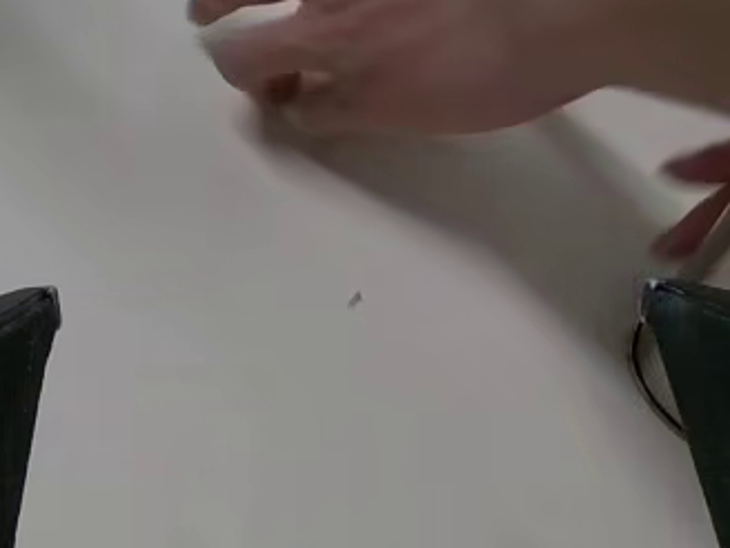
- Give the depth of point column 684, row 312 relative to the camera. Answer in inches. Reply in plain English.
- The depth at point column 684, row 312 is 4.0 inches.
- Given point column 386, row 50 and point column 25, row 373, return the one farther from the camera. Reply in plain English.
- Of the pair point column 386, row 50 and point column 25, row 373, the one farther out is point column 386, row 50.
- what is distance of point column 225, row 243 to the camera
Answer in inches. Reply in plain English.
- The z-distance from the camera to point column 225, row 243 is 10.8 inches.
